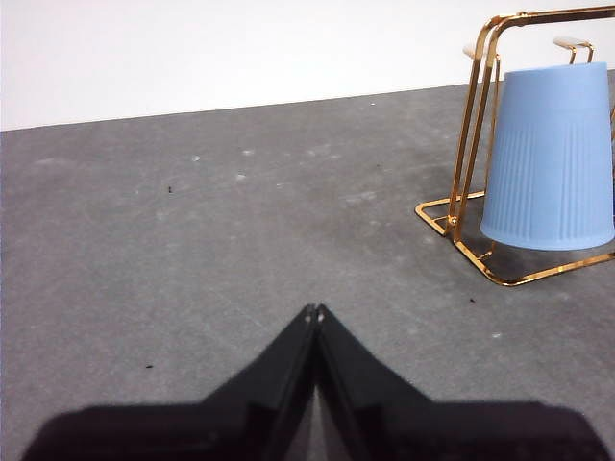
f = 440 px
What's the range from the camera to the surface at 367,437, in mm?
65 mm.
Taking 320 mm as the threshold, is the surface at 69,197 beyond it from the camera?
Yep.
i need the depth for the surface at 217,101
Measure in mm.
691 mm.
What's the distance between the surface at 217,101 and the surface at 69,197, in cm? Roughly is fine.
31 cm.
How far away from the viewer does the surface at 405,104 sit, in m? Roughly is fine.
0.66 m.
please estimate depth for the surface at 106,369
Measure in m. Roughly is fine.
0.26 m.
